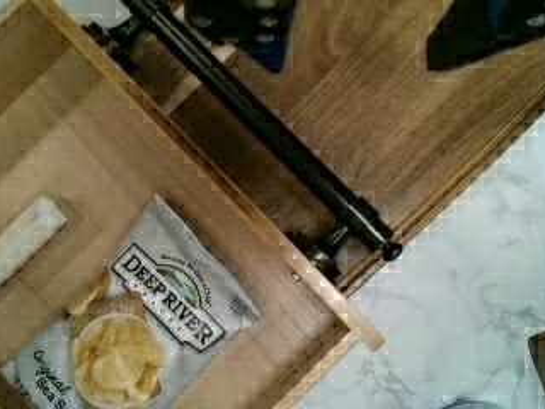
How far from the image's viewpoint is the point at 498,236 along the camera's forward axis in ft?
1.472

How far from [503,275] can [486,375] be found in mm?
83

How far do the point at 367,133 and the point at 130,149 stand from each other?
204 mm

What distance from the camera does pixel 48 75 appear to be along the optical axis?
17.93 inches

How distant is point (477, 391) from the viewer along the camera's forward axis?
1.436 ft

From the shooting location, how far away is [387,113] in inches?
17.88

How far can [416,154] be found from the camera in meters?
0.450

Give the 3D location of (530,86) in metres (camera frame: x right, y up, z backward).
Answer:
(0.216, 0.099, -0.450)

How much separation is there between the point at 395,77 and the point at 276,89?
0.103 metres

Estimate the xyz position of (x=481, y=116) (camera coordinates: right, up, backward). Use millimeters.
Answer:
(175, 74, -450)

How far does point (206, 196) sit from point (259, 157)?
0.188 feet

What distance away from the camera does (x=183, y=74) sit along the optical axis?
46.5cm

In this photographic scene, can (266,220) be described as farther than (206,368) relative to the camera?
No

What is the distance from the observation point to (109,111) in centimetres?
45.3

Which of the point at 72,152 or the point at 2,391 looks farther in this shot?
the point at 72,152

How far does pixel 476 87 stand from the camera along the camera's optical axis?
45.2 centimetres

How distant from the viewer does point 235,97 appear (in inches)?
15.36

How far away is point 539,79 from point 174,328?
0.362m

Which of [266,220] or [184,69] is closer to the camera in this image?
[266,220]

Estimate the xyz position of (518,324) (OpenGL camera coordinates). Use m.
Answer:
(0.202, -0.098, -0.442)

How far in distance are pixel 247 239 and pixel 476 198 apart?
0.642 ft
